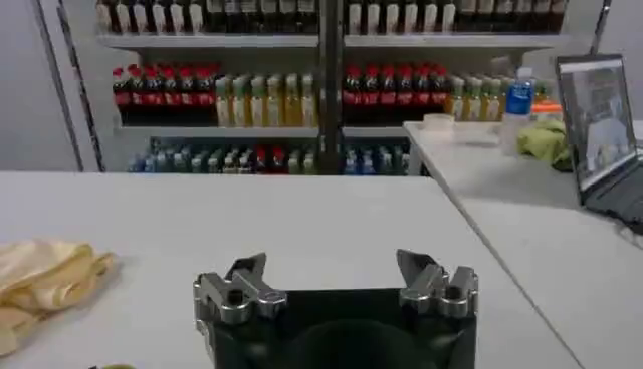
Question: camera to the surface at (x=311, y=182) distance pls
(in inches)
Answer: It's roughly 25.8 inches from the lens.

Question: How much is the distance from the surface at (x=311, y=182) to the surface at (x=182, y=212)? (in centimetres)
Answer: They're about 24.1 centimetres apart.

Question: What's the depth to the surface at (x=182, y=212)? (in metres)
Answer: 0.541 metres, roughly.

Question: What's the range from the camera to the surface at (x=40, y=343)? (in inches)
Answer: 11.7 inches.

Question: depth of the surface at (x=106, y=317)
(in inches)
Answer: It's about 12.8 inches away.

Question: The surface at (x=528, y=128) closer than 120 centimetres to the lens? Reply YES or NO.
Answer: YES

